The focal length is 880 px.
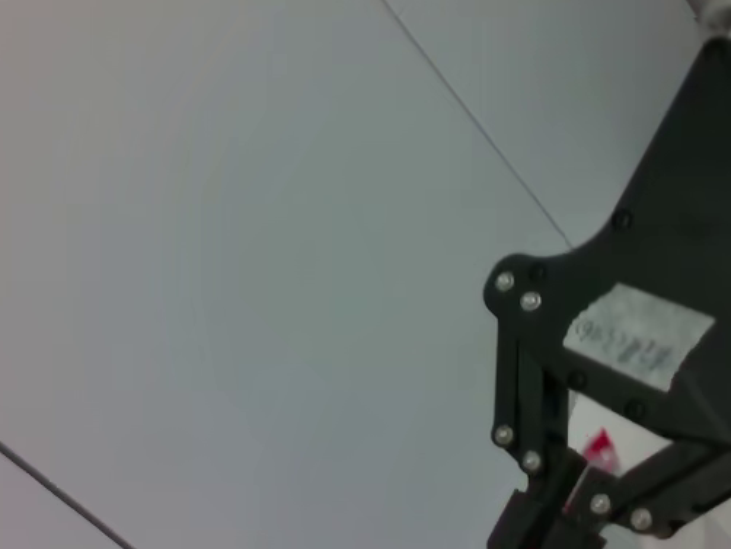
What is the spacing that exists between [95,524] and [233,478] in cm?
7.6

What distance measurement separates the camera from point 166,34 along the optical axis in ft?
1.57

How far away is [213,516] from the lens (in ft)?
1.46

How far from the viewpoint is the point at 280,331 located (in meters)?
0.50

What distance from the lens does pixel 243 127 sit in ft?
1.66

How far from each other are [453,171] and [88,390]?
0.32 meters

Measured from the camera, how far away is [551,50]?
0.75m

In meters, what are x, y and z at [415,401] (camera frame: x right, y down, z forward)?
(0.032, 0.080, 0.561)

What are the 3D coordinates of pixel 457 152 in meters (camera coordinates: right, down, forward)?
(0.066, -0.088, 0.641)

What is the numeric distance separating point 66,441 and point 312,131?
9.52 inches

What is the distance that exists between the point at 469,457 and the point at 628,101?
40.3 cm

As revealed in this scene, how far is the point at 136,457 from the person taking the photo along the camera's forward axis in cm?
42.1

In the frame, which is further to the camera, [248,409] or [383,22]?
[383,22]

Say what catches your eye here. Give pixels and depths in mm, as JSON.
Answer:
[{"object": "pale panelled wall", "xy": [157, 216], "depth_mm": 454}]

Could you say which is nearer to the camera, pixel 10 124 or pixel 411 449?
pixel 10 124

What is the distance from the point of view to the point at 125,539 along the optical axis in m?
0.41

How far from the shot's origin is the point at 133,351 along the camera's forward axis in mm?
430
